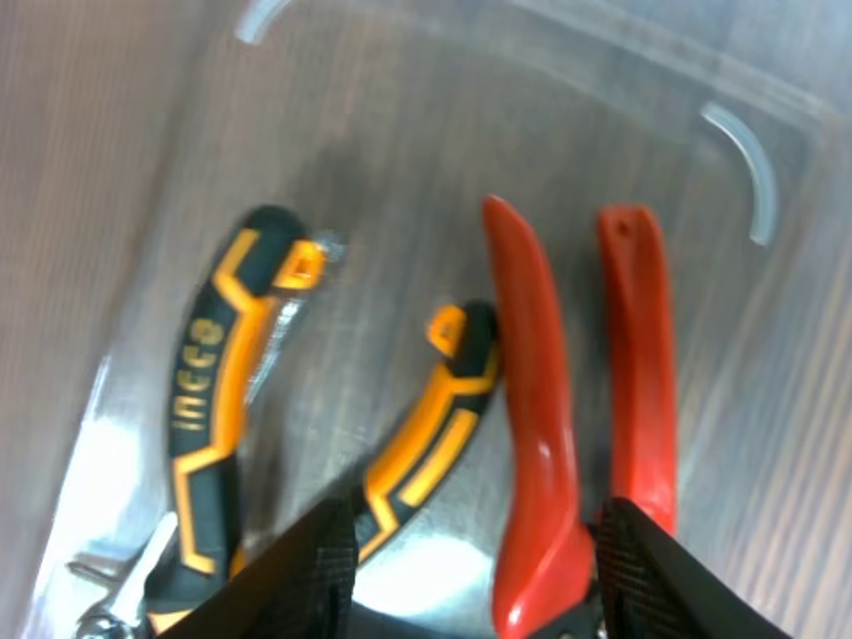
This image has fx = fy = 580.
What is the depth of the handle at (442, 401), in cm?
14.1
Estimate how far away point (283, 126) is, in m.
0.146
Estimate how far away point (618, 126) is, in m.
0.147
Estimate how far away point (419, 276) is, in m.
0.150
